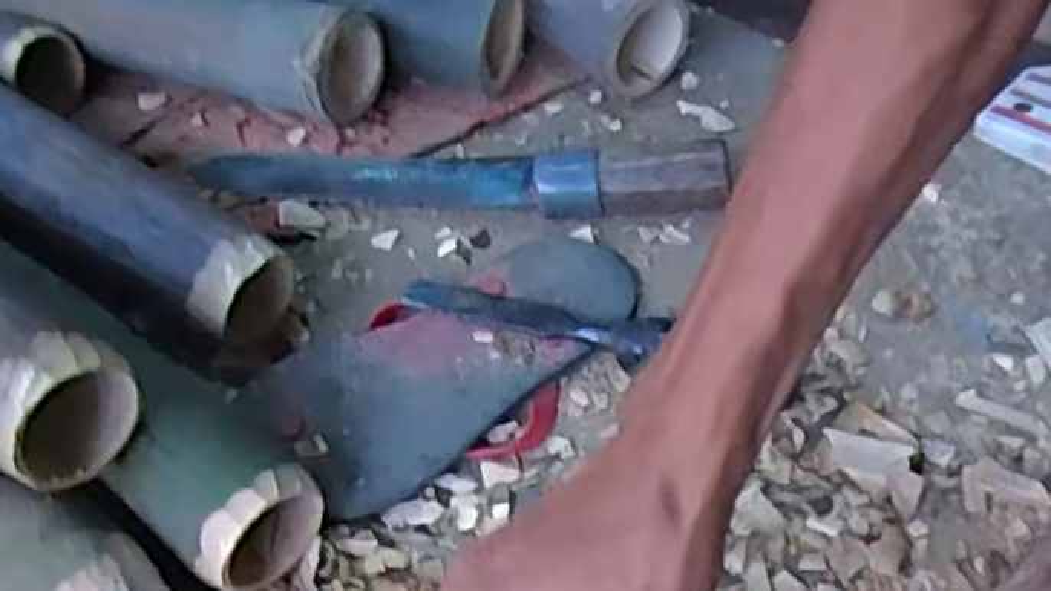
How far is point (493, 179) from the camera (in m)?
0.627
